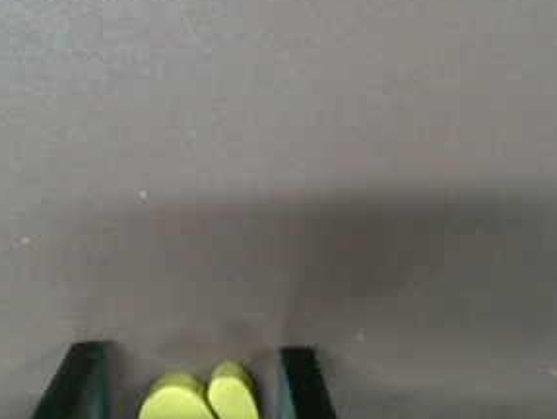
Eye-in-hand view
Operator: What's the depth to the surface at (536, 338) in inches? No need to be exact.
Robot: 6 in
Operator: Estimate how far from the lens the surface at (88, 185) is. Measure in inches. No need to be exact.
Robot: 6 in
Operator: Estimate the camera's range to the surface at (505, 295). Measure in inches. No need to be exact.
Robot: 6 in
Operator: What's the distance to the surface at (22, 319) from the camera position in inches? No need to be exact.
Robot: 6 in
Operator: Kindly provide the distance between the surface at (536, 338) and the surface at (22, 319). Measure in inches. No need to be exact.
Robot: 4 in
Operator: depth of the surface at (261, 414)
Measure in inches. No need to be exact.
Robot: 6 in
